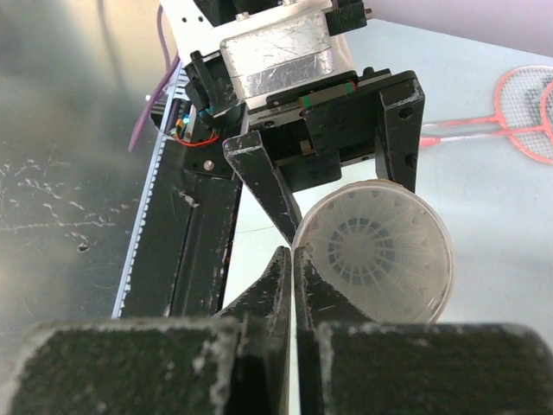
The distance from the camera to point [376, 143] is 9.0 in.
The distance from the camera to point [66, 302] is 18.9 in.
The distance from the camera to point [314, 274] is 4.3 in.
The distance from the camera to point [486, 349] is 1.2 in.
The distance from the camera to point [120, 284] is 19.4 in.
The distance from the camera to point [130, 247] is 20.0 in.
